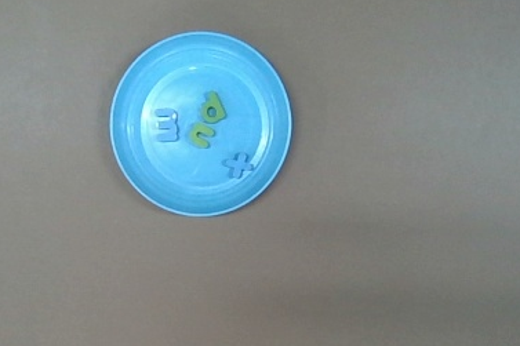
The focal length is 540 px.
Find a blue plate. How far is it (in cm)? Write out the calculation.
Pixel: (137, 171)
Edge pixels: (200, 32), (200, 217)
Span in the image = 217 - 32 = 185 px
Actual span ≈ 20.0 cm
Distance from the camera = focal length * actual span / span in the image = 540 * 20.0 / 185 = 58.4 cm
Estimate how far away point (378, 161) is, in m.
0.61
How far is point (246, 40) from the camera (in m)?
0.59
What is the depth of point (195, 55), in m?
0.58
